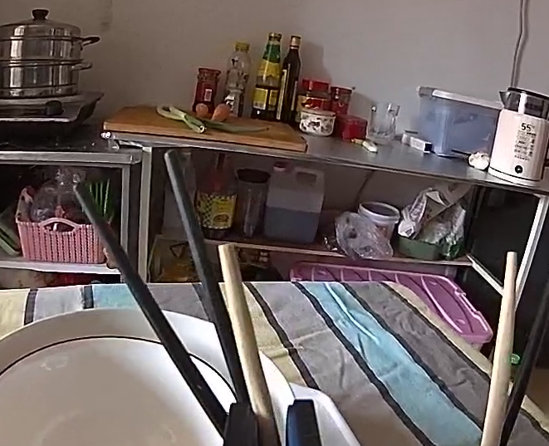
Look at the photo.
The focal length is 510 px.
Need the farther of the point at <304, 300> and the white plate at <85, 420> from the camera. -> Farther: the point at <304, 300>
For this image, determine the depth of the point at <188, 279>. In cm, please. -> Approximately 145.6 centimetres.
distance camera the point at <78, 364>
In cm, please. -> It's roughly 23.4 centimetres from the lens.
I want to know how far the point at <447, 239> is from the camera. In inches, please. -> The camera is 60.9 inches from the point at <447, 239>.
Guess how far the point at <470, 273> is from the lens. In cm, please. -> Somewhere near 159.1 centimetres.
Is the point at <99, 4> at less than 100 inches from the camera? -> yes
